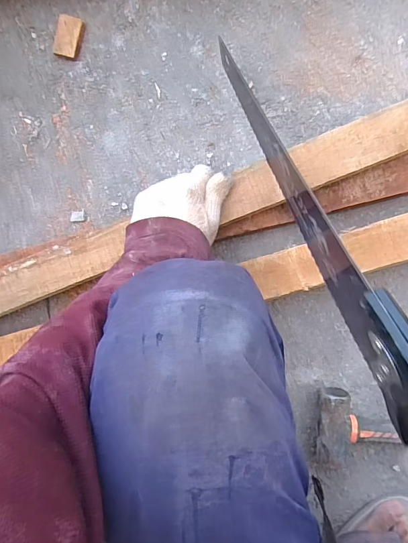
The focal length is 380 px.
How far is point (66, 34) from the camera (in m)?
0.511
